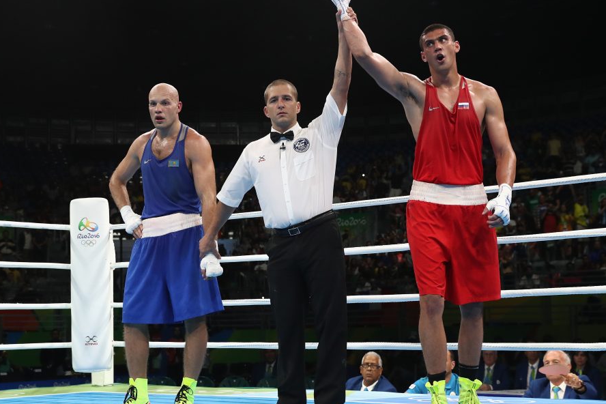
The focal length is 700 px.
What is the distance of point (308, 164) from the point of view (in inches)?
110

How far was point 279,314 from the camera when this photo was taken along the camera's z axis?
281cm

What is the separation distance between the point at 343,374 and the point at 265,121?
1389 centimetres

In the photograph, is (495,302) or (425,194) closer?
(425,194)

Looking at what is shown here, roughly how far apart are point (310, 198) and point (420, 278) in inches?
21.4

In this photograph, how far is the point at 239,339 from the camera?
10.7m

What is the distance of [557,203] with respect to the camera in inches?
417

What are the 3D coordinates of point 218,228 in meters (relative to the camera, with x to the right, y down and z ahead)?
(-0.37, 0.12, 3.08)

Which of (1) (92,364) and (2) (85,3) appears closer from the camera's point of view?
(1) (92,364)

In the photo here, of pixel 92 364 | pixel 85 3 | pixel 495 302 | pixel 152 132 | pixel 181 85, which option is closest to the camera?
pixel 152 132

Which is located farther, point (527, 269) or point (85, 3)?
point (85, 3)

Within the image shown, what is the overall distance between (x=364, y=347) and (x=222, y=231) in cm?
1024

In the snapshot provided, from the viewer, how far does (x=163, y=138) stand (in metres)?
3.29

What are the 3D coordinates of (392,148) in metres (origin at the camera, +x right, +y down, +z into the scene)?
(1.93, -1.15, 15.01)

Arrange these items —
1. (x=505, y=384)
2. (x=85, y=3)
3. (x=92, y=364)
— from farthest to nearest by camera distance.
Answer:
1. (x=85, y=3)
2. (x=505, y=384)
3. (x=92, y=364)

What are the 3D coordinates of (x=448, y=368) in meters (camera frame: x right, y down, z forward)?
(1.12, 1.29, 5.35)

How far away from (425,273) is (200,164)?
1.18 m

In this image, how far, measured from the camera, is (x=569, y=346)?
10.0 ft

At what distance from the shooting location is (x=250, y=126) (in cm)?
1640

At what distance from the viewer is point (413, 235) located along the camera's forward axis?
8.64 ft

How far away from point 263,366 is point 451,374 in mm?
5173

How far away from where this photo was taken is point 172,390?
13.4 feet

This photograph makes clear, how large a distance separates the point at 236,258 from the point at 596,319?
6.02m
